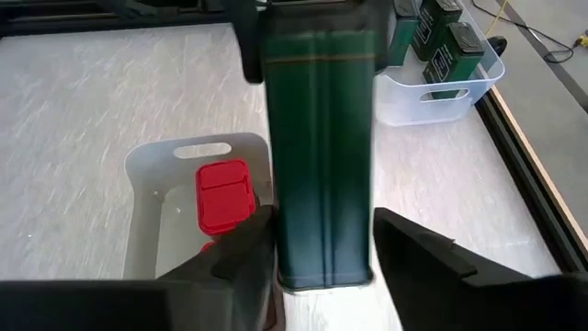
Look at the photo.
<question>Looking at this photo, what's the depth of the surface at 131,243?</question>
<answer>Roughly 27.3 centimetres.</answer>
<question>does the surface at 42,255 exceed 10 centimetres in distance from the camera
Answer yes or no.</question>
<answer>Yes.</answer>
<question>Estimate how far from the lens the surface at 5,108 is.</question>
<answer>I'd say 42.2 centimetres.</answer>
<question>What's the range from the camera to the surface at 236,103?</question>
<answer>It's roughly 42.7 centimetres from the lens.</answer>
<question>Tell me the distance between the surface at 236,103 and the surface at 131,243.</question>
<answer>Roughly 23.2 centimetres.</answer>
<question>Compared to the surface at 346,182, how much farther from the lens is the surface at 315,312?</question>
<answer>That's about 20.0 centimetres.</answer>
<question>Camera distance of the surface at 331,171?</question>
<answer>It's about 8.9 centimetres away.</answer>
